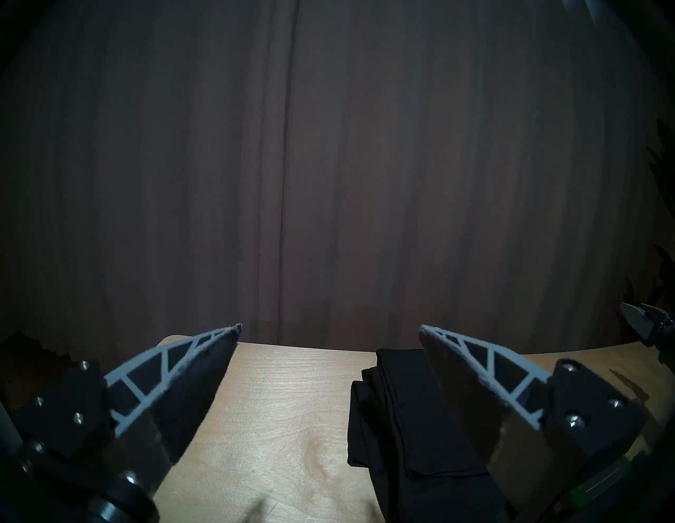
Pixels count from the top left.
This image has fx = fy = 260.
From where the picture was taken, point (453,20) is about 28.1 inches away.
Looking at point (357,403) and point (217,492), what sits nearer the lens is point (217,492).
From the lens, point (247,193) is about 33.8 inches away.
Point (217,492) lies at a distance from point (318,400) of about 6.1 inches.
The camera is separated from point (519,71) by 29.3 inches.
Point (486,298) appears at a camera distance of 38.7 inches.
